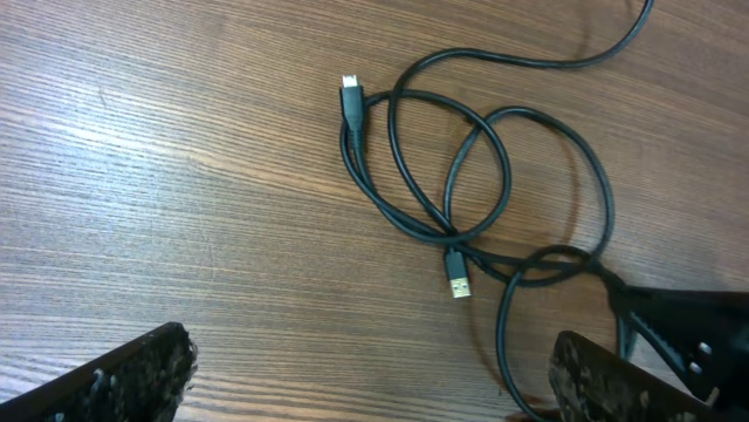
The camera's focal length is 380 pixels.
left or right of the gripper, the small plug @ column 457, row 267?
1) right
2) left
1

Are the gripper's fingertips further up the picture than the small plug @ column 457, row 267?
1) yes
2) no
2

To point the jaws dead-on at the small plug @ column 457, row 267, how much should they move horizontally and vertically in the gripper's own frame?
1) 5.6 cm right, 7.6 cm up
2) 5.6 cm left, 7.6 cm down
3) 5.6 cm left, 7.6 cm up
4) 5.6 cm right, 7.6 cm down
4

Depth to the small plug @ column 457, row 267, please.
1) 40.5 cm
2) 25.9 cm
2

